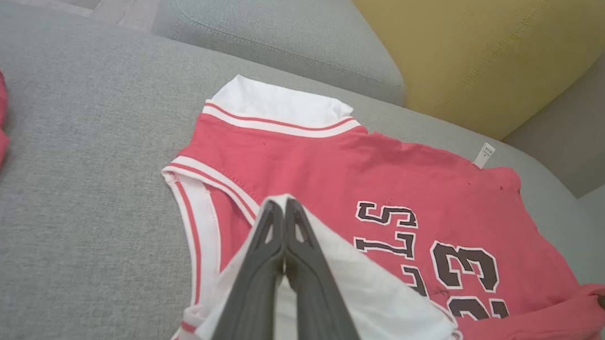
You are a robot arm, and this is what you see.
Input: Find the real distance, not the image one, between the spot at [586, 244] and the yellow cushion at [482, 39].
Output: 42.4 centimeters
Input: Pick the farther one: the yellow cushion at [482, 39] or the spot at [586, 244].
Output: The yellow cushion at [482, 39]
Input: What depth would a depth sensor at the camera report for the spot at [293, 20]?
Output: 56.2 centimeters
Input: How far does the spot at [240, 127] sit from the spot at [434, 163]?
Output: 23.5 centimeters
